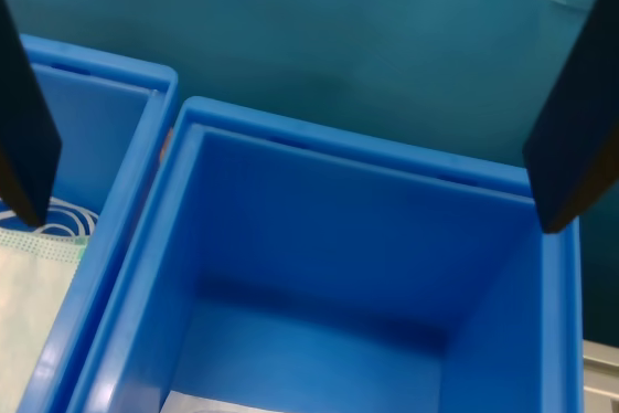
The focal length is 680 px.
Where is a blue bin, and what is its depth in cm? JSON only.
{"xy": [316, 271], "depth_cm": 33.6}
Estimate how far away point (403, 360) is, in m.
0.359
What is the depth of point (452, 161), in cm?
26.1
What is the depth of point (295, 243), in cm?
31.9
